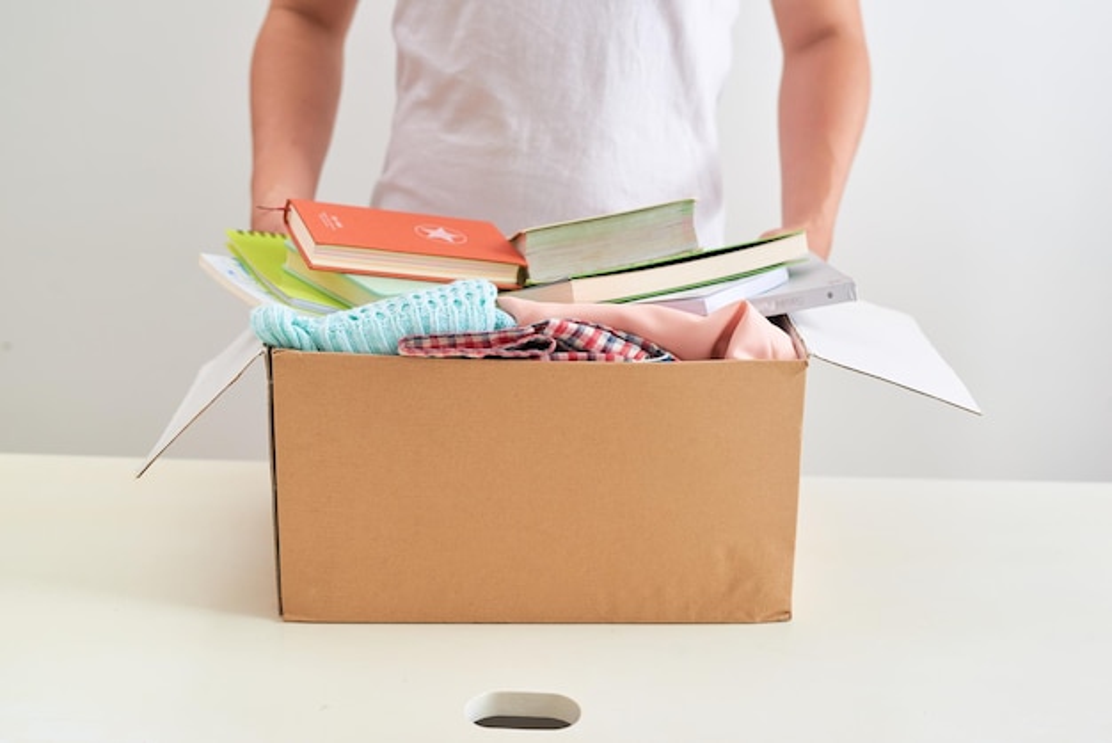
The knitted blue garment near column 386, row 319 and the folded clothing near column 675, row 326 sit about 21 cm from each other.
